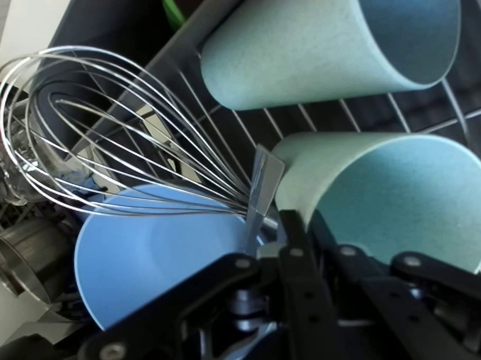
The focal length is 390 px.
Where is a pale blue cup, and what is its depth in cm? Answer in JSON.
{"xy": [294, 51], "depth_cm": 17.8}
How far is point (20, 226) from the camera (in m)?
0.812
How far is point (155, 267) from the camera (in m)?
0.376
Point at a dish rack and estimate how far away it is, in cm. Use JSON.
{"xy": [479, 108], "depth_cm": 22.2}
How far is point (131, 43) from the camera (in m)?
0.284
